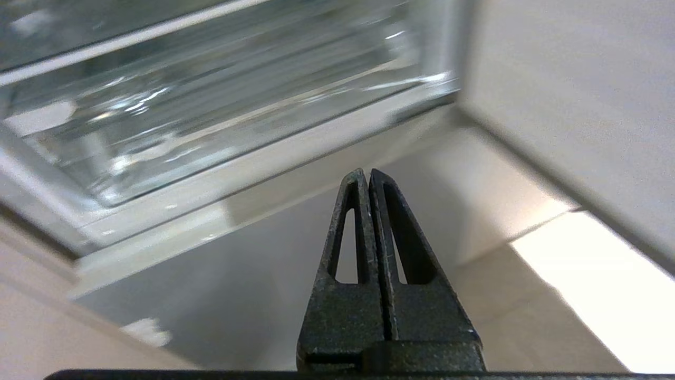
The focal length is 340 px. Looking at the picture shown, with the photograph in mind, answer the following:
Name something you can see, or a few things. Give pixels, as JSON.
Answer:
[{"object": "clear ribbed fridge drawer", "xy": [210, 116]}]

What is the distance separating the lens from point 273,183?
0.47m
